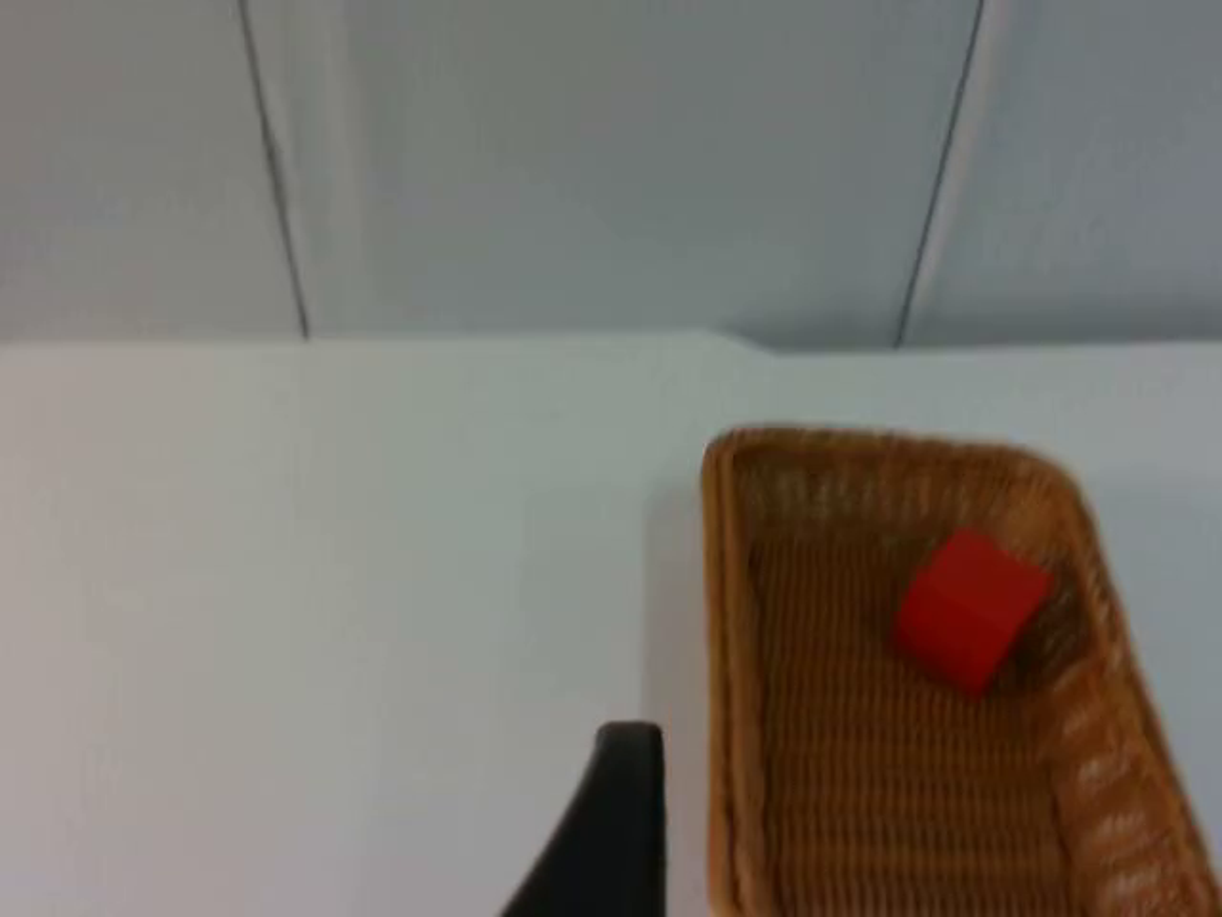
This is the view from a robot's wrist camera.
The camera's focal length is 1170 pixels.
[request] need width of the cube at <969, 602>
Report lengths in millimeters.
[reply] Roughly 48 millimeters
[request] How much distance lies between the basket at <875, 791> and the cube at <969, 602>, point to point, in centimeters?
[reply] Roughly 9.1 centimeters
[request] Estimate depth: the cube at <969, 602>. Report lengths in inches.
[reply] Roughly 20.2 inches
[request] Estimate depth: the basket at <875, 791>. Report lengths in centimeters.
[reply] Roughly 50.5 centimeters
